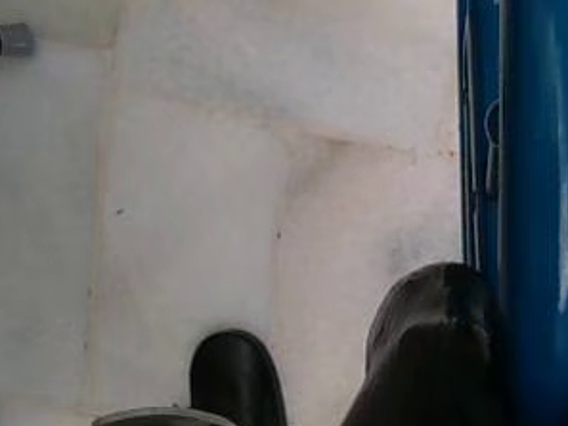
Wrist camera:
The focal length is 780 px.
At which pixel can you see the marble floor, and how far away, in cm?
x=10, y=205, 67 centimetres

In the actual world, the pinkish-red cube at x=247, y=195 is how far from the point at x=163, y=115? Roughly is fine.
I can't spot any pinkish-red cube.

